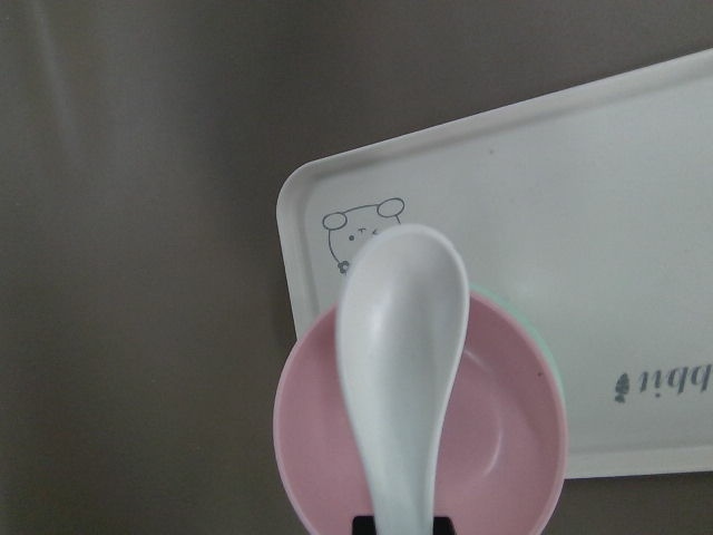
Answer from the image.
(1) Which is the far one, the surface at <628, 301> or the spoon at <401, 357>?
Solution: surface at <628, 301>
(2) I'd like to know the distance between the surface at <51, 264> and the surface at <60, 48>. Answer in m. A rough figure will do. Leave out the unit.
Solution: 0.19
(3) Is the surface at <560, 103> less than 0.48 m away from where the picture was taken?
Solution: yes
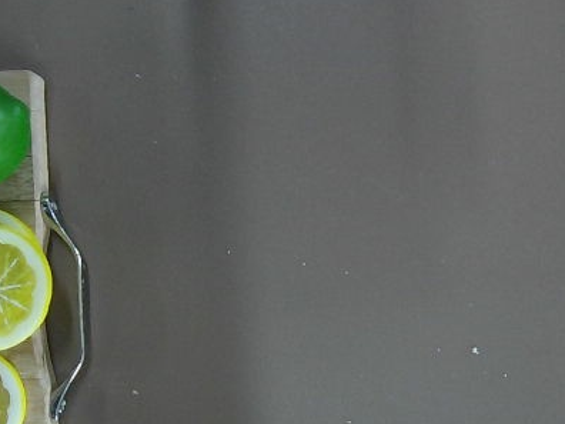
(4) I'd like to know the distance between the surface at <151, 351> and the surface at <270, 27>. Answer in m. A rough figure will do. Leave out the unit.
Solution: 0.18
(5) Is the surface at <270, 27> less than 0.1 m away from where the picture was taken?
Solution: no
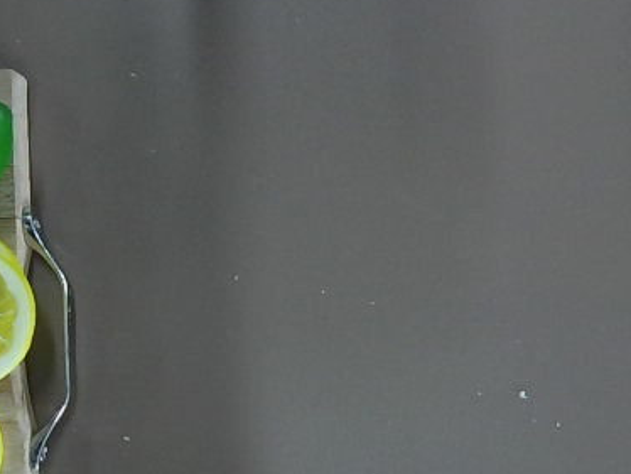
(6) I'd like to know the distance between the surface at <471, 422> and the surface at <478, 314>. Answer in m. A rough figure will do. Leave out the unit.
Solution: 0.05
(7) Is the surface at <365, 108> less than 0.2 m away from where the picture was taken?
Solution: no
